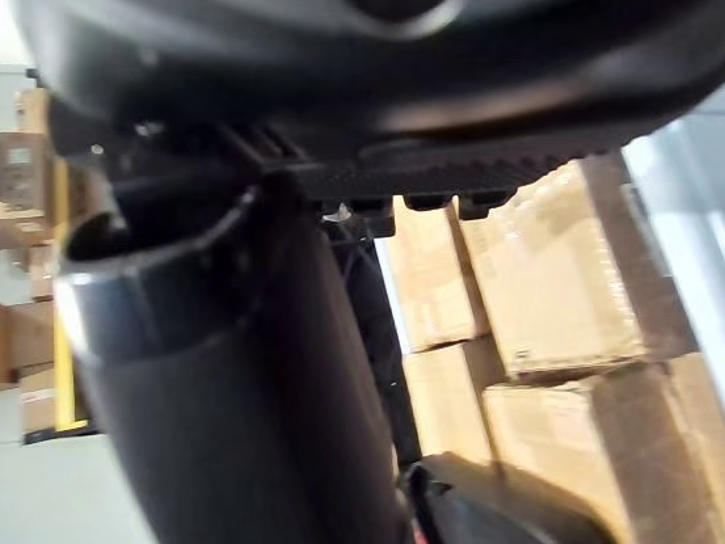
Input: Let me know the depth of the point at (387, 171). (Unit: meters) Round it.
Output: Close to 0.07m.
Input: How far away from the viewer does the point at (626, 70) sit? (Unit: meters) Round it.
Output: Roughly 0.05m from the viewpoint.
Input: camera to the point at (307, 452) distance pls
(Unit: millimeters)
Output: 51mm from the camera.
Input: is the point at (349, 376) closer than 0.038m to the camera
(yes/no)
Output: no
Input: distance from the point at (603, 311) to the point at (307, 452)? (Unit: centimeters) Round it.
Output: Best guess: 23cm.
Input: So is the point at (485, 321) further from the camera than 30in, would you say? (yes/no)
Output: no
